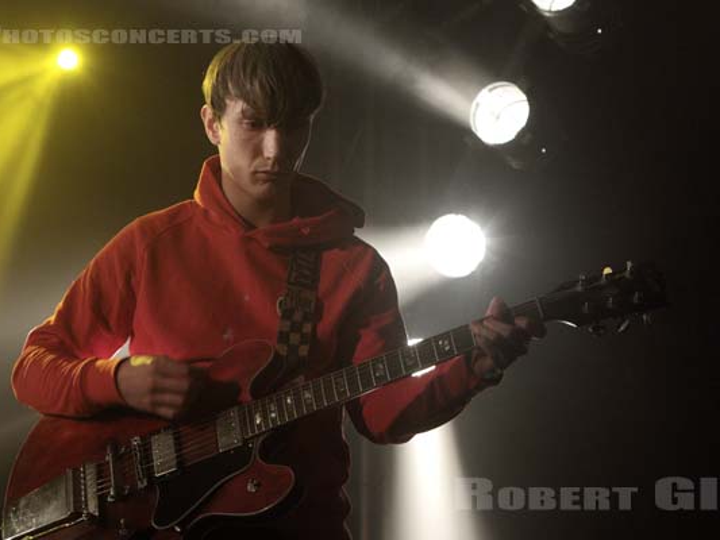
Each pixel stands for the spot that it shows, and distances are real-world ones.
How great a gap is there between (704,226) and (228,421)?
5.67 feet

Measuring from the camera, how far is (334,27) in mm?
2953

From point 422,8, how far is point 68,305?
1.51 m

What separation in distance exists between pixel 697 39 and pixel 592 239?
0.77 m

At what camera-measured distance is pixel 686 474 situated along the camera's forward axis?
274 centimetres

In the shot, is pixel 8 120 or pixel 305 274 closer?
pixel 305 274

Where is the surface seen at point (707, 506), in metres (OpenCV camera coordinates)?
(1.07, 0.73, 2.73)

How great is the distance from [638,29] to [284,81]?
133 cm

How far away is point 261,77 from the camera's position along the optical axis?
2.29 meters

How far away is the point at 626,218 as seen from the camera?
2.87 metres

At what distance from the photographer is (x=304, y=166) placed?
2.84m

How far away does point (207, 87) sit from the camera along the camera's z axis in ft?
7.98

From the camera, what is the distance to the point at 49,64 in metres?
2.91

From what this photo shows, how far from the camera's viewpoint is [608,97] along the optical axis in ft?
9.59

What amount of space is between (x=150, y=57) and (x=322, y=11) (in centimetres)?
59

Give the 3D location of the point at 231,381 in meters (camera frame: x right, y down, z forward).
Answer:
(-0.30, 0.26, 2.04)

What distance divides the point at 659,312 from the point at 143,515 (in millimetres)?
1718

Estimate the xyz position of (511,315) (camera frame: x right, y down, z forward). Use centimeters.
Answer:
(32, 10, 190)

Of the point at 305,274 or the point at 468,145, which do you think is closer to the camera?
the point at 305,274

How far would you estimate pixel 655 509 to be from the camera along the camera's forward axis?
272 cm
